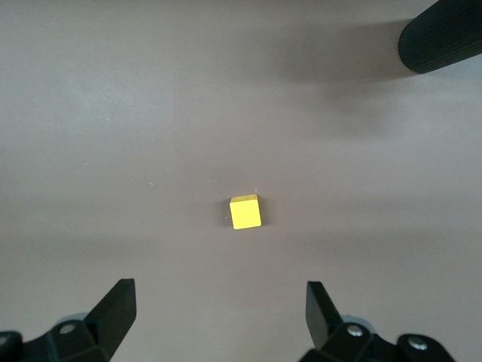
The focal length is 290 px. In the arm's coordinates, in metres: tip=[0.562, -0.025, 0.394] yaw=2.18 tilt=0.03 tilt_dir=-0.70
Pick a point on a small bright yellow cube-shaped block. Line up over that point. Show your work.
Small bright yellow cube-shaped block: pixel (245, 207)
Where the gripper would land: (241, 187)
Offset right in the picture ~ 0.007 m
Offset up in the picture ~ -0.027 m
Picture right, in the arm's axes = (cos(yaw), sin(yaw)) = (cos(2.18), sin(2.18)) = (-0.572, 0.820)
Picture up, in the arm's axes = (-sin(yaw), cos(yaw)) = (-0.820, -0.572)
Move = offset right * picture right + offset up * picture up = 0.007 * (-0.572, 0.820) + (-0.027) * (-0.820, -0.572) = (0.018, 0.021) m
Target = tip + move = (0.562, -0.025) + (0.018, 0.021) = (0.580, -0.004) m
Length of the move = sqrt(0.018**2 + 0.021**2) = 0.028 m
Already lined up (within 0.02 m)? 0.028 >= 0.02, so no
